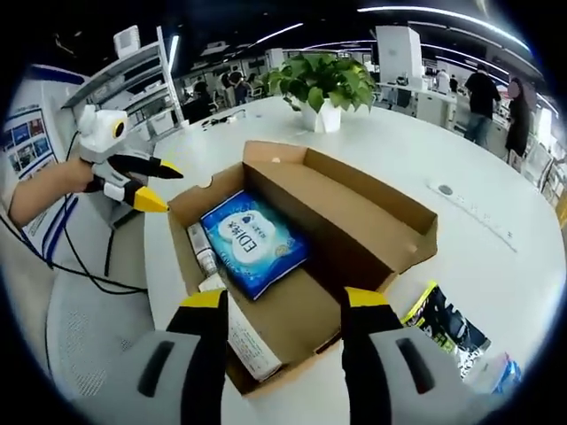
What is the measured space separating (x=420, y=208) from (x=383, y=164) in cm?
21.7

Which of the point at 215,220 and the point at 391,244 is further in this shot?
the point at 215,220

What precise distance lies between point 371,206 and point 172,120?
90.52 inches

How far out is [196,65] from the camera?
13.604ft

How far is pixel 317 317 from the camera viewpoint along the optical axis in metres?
0.19

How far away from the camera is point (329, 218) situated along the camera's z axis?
0.625 ft

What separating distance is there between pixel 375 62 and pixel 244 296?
235.31 inches

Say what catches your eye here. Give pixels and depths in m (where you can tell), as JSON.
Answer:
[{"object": "tissue pack", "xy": [252, 240], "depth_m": 0.256}, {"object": "dark packet", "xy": [448, 324]}]

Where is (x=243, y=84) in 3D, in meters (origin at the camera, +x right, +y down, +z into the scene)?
(-1.250, -3.863, 4.757)

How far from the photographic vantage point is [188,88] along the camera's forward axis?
4.47m

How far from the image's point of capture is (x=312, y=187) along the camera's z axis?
28.1cm

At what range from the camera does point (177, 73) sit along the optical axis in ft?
13.20

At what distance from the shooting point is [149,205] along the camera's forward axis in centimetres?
18.9

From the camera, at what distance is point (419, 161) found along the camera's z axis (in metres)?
0.40

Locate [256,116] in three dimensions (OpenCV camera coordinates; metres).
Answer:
(-0.155, -0.530, 0.968)

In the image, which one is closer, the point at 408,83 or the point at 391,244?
the point at 391,244

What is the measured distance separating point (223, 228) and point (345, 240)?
0.629 feet

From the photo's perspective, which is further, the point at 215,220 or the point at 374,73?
the point at 374,73
